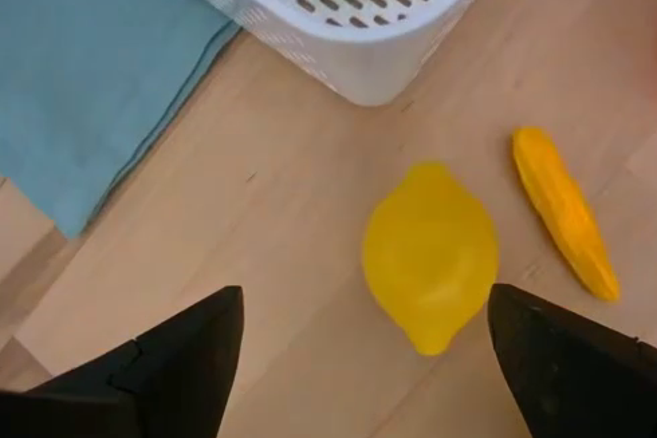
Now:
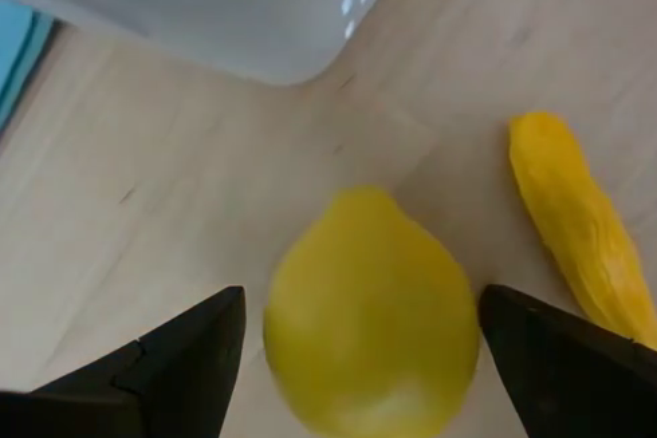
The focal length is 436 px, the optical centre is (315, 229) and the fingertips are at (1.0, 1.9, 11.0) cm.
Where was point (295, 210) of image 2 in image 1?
[370, 188]
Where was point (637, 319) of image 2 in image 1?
[597, 260]
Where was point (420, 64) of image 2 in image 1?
[455, 97]
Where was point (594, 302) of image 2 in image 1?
[568, 244]
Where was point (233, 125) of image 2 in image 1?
[330, 132]
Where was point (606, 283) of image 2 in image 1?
[576, 232]
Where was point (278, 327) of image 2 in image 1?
[373, 254]
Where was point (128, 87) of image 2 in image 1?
[259, 105]
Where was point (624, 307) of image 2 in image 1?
[587, 248]
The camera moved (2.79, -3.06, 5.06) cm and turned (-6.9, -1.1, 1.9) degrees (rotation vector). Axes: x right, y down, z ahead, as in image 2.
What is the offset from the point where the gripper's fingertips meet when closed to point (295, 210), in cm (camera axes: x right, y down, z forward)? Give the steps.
Match in image 1: (370, 188)
Lens distortion: small
Without the rotation = (370, 188) rotated by (6.9, 1.1, -1.9) degrees = (377, 132)
Parallax in x = 377 - 295 = 82 px
Pixels from centre = 377 - 315 = 62 px
Depth = (focal length × move right - pixels from centre × move ahead) / parallax = (436 × 2.79 - 62 × 5.06) / 82 = (1216.44 - 313.72) / 82 = 902.72 / 82 = 11.0 cm
Right of the camera = (x - centre x) × depth / focal length = (295 - 315) × 11.0 / 436 = -0.5 cm
Down from the camera = (y - centre y) × depth / focal length = (210 - 229) × 11.0 / 436 = -0.5 cm
Offset = (right, down, depth) - fingertips = (-0.5, -0.5, 11.0) - (1.0, 1.9, 11.0) = (-1.5, -2.4, 0.0) cm
Between the fingers? no
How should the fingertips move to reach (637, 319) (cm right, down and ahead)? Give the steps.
Match in image 1: (597, 260)
Lens distortion: small
Without the rotation = (597, 260) rotated by (6.9, 1.1, -1.9) degrees = (609, 198)
Parallax in y = 198 - 319 = -121 px
Pixels from centre = 198 - 229 = -31 px
Depth = (focal length × move down - pixels from centre × move ahead) / parallax = (436 × (-3.06) - (-31) × 5.06) / (-121) = (-1334.16 - (-156.86)) / (-121) = -1177.3 / (-121) = 9.7 cm
Right of the camera ≈ 7.3 cm
Down from the camera ≈ 2.0 cm
Offset = (right, down, depth) - fingertips = (7.3, 2.0, 9.7) - (1.0, 1.9, 11.0) = (6.3, 0.1, -1.3) cm
Between the fingers? no
